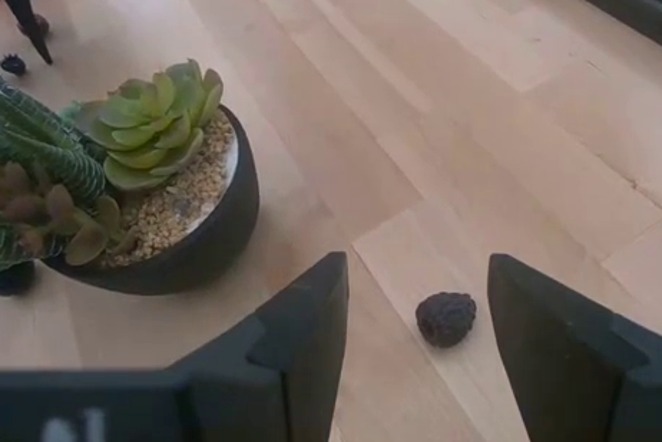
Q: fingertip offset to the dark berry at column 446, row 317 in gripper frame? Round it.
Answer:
Right: 1 inch / down: 2 inches / forward: 3 inches
